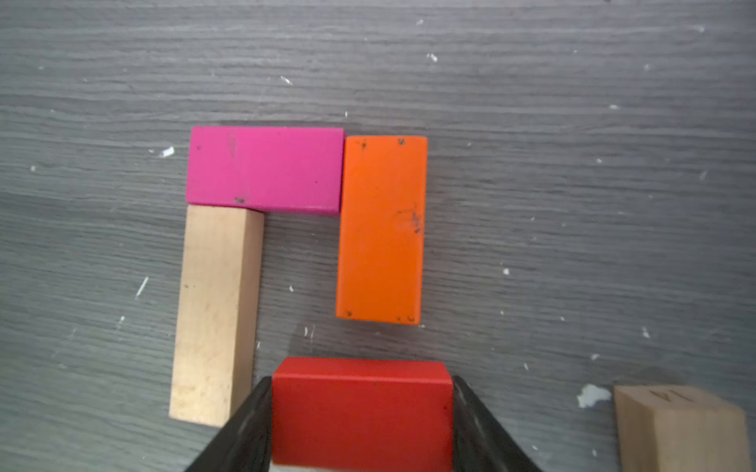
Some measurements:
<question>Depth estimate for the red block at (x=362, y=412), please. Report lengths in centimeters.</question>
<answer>About 8.1 centimeters from the camera.</answer>
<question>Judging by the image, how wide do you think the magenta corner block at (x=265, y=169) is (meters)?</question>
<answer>Approximately 0.029 meters.</answer>
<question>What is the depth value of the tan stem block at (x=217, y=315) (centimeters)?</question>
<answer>9.5 centimeters from the camera.</answer>
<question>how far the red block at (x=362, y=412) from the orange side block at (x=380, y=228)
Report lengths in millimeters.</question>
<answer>My estimate is 54 millimeters.</answer>
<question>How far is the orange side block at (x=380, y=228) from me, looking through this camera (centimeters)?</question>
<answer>Looks like 8.9 centimeters.</answer>
